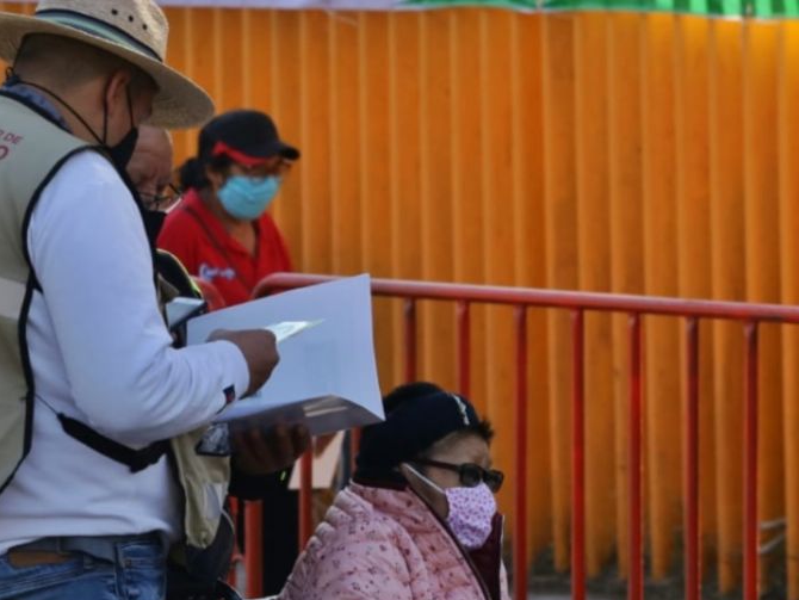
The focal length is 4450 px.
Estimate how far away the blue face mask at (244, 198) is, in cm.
1394.1
